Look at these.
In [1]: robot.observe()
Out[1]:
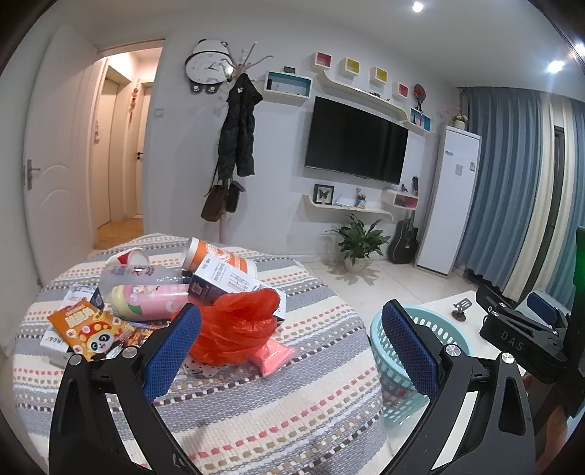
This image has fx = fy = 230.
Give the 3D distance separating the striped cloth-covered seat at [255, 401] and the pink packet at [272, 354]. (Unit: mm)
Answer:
approx 63 mm
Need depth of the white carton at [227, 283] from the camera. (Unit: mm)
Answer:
It's 279 mm away.
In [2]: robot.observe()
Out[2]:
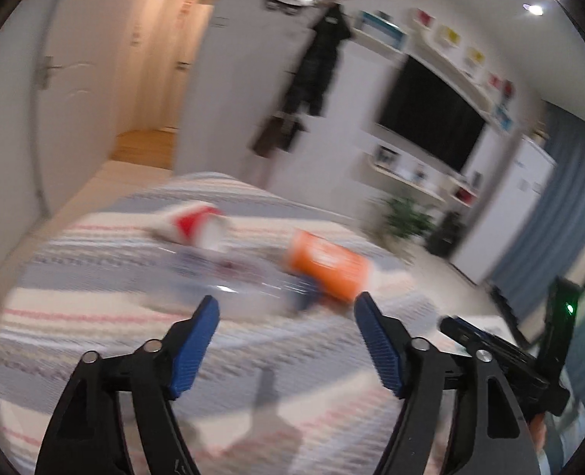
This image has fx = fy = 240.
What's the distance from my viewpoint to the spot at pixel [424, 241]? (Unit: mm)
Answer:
Depth: 2352 mm.
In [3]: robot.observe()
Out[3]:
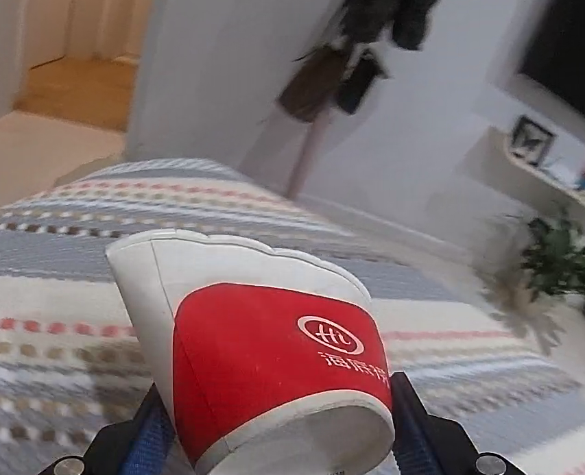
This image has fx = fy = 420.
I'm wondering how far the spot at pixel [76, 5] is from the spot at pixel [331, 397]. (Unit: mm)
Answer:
Looks like 3307 mm.
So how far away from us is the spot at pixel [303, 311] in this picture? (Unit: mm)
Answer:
The spot at pixel [303, 311] sits about 107 mm away.
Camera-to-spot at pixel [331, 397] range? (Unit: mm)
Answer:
Around 86 mm.
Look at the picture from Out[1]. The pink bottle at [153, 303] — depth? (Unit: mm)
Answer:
Estimated at 244 mm.
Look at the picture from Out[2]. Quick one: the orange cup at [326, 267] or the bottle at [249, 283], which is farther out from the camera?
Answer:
the orange cup
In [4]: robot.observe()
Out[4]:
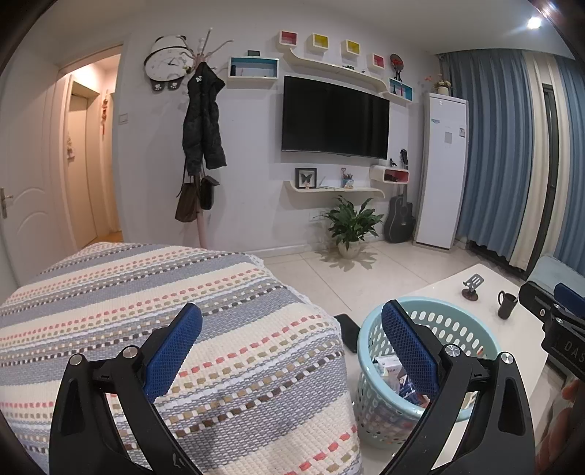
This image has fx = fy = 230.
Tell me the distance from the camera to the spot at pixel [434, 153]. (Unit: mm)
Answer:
1903 mm from the camera.
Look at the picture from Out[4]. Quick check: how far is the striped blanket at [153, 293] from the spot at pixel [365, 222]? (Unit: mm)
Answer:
Estimated: 1763 mm.
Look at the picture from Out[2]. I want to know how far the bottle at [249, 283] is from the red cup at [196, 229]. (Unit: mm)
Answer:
The distance is about 87 mm.
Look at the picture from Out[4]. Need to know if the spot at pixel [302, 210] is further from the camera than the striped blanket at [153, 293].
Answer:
yes
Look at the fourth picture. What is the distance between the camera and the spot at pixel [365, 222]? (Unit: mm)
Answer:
That's 1817 mm.
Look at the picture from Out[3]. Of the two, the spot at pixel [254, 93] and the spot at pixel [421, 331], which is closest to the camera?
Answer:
That would be the spot at pixel [421, 331].
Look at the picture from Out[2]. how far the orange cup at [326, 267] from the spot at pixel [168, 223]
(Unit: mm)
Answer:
I'd say 191 mm.
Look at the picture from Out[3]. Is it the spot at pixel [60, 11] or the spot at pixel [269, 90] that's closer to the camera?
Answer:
The spot at pixel [269, 90] is in front.
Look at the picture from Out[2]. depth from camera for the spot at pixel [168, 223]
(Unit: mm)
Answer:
The camera is 252 mm from the spot at pixel [168, 223].
